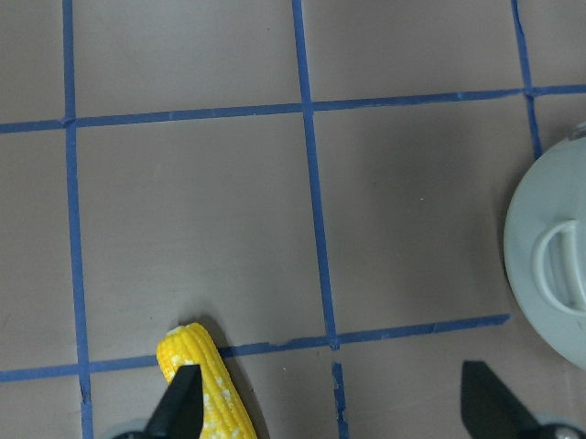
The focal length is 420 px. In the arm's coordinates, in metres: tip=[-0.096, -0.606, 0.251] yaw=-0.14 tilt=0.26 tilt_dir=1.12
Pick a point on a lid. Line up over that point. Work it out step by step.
Lid: pixel (546, 219)
Where the gripper would land: (289, 314)
Error right in the image: about 0.214 m
Error up in the image: about 0.082 m
Image right, in the arm's axes = (cos(yaw), sin(yaw)) = (cos(-0.14), sin(-0.14)) = (0.990, -0.140)
Image up, in the arm's axes = (-sin(yaw), cos(yaw)) = (0.140, 0.990)
Move = error right * image right + error up * image up = 0.214 * (0.990, -0.140) + 0.082 * (0.140, 0.990) = (0.223, 0.051) m
Target = tip + move = (-0.096, -0.606) + (0.223, 0.051) = (0.127, -0.555) m
Distance to move = sqrt(0.223^2 + 0.051^2) = 0.229 m
Lined up before moving (within 0.02 m)? 0.229 >= 0.02, so no
